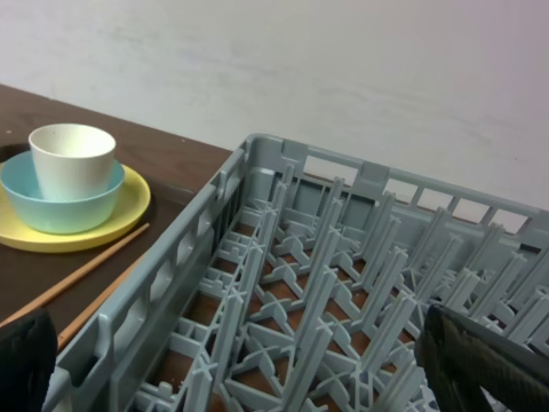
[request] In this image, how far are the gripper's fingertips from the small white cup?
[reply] 12.9 inches.
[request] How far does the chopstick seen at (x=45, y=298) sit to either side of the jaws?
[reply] My estimate is 5.9 inches left.
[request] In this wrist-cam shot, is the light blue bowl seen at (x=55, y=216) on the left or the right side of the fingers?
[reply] Hmm, left.
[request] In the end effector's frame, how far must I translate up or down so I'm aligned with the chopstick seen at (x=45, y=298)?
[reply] You'd move 4.7 inches down.
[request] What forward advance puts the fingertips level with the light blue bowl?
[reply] I'd say 9.3 inches.
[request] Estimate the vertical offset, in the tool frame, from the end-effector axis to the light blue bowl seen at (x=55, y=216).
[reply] Go 3.2 inches down.
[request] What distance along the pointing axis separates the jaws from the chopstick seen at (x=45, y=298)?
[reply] The chopstick seen at (x=45, y=298) is 6.5 inches ahead.
